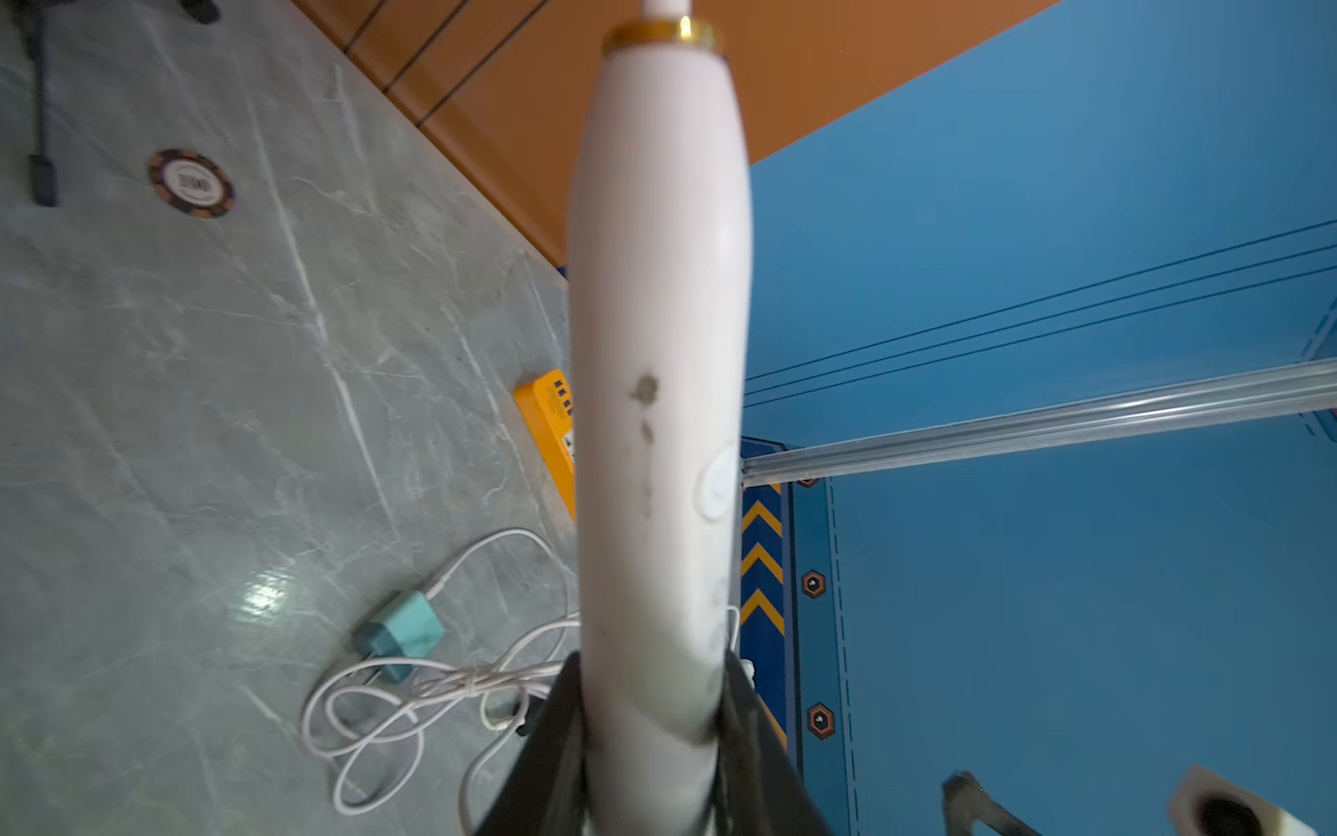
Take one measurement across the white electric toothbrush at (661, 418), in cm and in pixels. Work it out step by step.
Real span ≈ 2.0 cm
Edges: (576, 418), (741, 418)
Span in pixels = 741 - 576 = 165 px
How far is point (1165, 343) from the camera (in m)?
0.59
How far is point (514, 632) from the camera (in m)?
0.43
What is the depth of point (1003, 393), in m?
0.72
